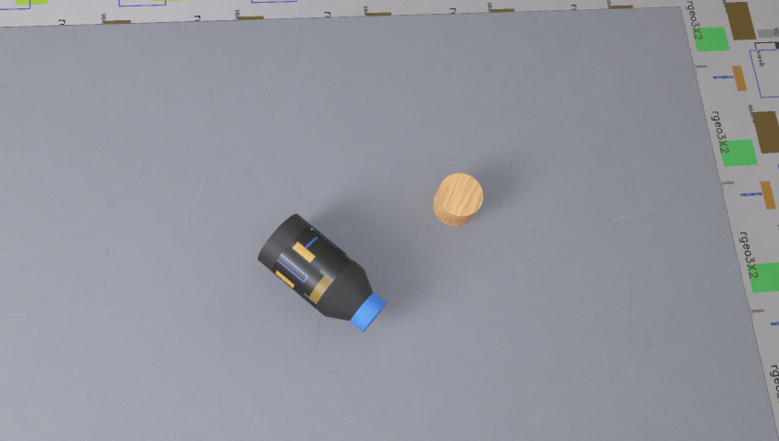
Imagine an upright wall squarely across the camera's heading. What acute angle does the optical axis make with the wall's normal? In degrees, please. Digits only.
72

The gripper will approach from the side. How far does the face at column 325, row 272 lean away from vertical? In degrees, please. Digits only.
85

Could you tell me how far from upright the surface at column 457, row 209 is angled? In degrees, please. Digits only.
89

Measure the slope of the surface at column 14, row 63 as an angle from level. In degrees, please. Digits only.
0

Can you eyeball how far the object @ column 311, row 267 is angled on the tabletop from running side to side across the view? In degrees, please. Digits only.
39

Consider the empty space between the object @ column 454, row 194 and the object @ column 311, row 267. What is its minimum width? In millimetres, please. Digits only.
83

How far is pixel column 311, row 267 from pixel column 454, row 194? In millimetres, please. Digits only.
136

